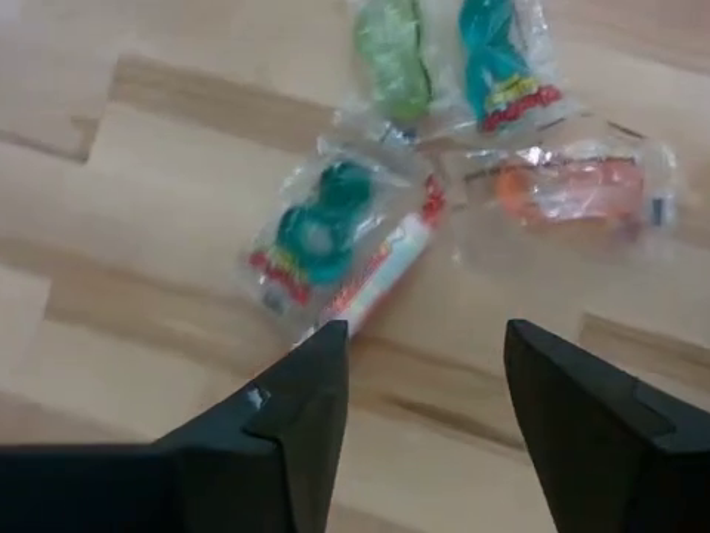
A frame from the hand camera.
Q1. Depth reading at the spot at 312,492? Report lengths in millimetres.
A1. 73 mm.

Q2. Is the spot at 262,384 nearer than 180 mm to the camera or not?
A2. Yes.

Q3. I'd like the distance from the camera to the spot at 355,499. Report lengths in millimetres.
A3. 171 mm.

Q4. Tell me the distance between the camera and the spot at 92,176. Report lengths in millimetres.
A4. 188 mm.

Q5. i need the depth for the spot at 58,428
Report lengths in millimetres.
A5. 187 mm.

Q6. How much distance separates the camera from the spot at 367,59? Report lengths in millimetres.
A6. 168 mm.

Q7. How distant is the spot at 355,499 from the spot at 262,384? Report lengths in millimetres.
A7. 116 mm.

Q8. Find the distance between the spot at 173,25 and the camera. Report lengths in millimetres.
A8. 182 mm.

